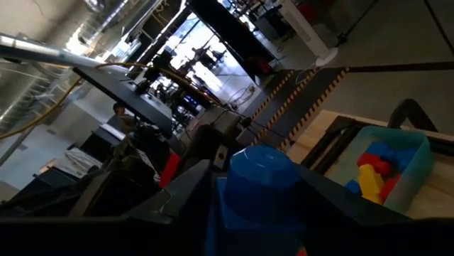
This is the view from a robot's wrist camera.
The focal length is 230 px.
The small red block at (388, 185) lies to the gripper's right.
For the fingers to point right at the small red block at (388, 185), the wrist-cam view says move down.
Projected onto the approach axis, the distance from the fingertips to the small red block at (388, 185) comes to 25.1 cm.
